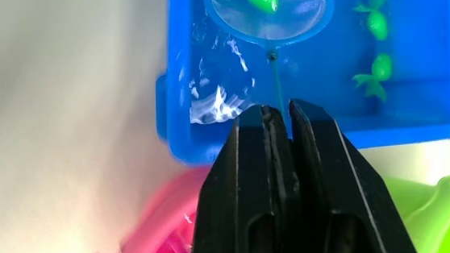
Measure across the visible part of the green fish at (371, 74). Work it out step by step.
Physical span ≈ 3.3 cm
Edges: (367, 96), (376, 56)
Apparent span = sqrt((376 - 367)^2 + (96 - 56)^2) = 41 px
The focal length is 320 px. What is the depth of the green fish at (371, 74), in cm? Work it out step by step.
Depth = focal length * physical span / apparent span = 320 * 3.3 / 41 = 25.8 cm
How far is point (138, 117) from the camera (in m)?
0.199
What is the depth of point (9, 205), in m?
0.176
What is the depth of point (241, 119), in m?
0.078
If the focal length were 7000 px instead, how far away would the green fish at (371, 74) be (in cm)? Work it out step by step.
Depth = focal length * physical span / apparent span = 7000 * 3.3 / 41 = 563.4 cm
